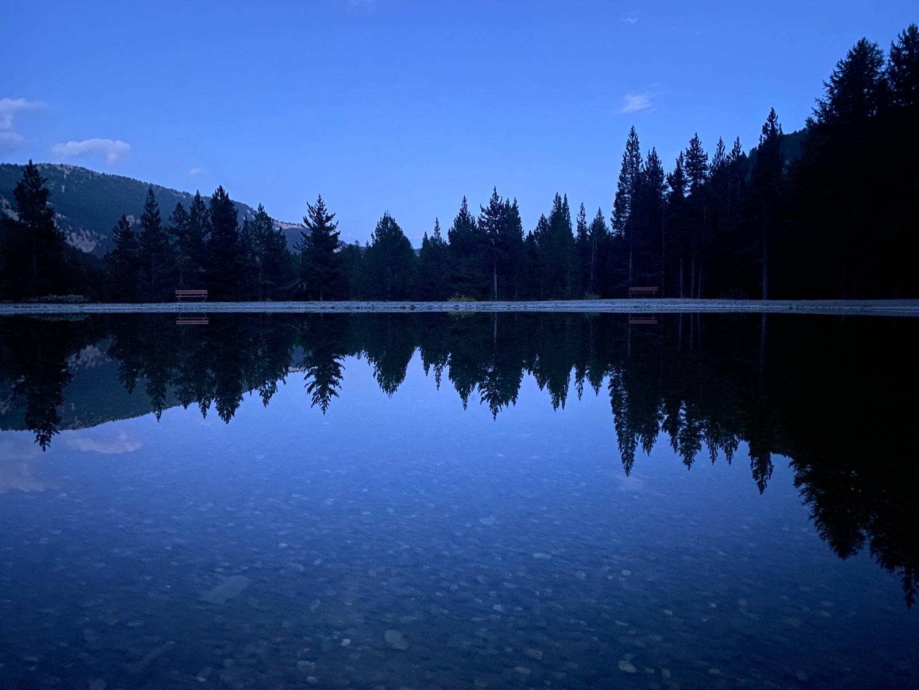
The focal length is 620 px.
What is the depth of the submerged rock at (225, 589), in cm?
431.2
